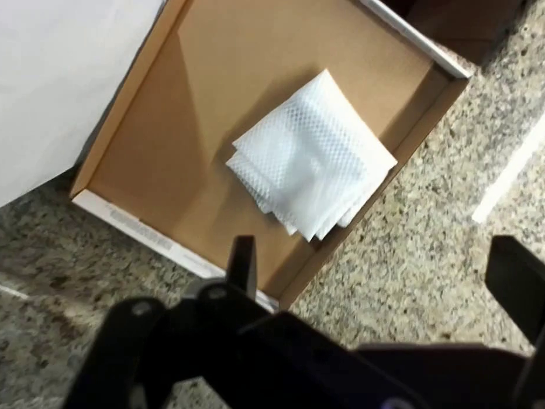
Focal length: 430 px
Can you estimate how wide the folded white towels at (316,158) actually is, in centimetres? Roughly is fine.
17 cm
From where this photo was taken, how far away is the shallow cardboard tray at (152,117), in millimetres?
542 mm
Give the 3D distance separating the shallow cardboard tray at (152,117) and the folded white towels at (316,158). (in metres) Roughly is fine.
0.21 m
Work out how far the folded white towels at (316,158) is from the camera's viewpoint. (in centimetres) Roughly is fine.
52 cm
